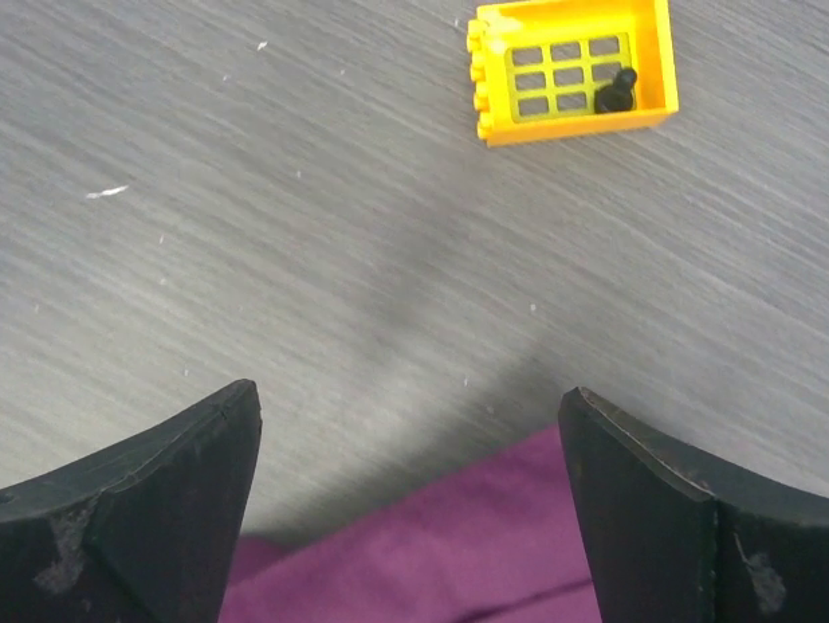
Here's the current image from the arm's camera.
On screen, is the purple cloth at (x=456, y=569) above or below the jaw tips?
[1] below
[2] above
1
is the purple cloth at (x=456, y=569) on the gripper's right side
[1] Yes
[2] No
1
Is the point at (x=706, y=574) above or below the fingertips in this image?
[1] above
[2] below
2
